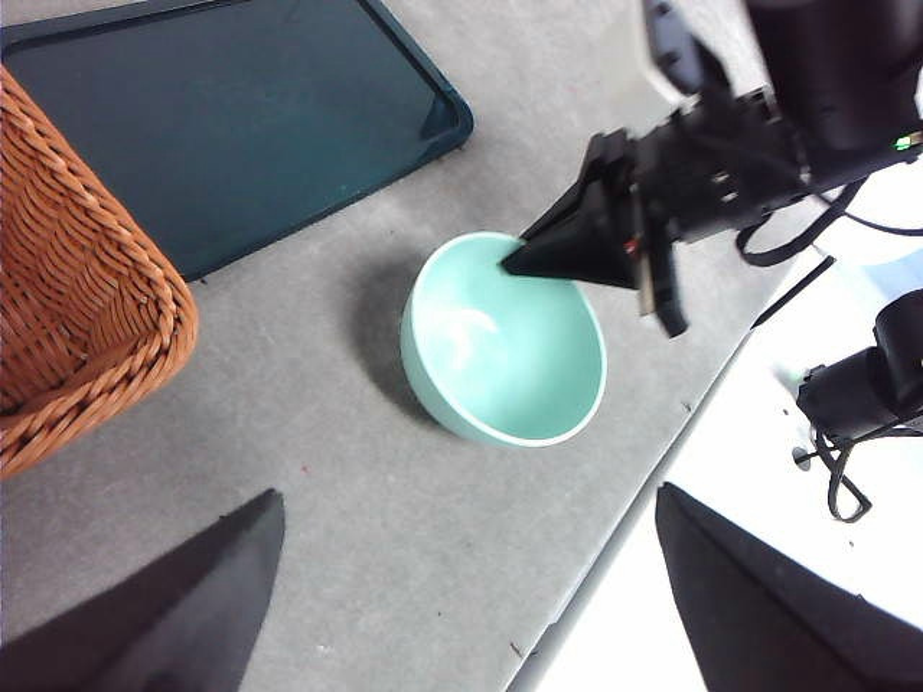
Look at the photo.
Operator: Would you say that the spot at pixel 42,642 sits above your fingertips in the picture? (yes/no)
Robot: No.
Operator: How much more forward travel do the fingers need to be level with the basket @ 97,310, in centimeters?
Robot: Approx. 16.3 centimeters.
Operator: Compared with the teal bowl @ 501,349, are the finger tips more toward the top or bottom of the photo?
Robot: The finger tips are closer to the bottom edge than the teal bowl @ 501,349.
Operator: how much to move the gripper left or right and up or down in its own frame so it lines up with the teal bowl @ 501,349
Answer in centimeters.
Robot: Move 1.7 centimeters to the right and 7.1 centimeters down.
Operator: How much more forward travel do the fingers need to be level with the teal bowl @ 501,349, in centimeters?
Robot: Approx. 27.0 centimeters.
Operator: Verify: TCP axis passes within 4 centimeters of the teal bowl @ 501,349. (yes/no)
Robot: No
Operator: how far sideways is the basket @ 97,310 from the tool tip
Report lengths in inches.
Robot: About 6.3 inches to the left, I think.
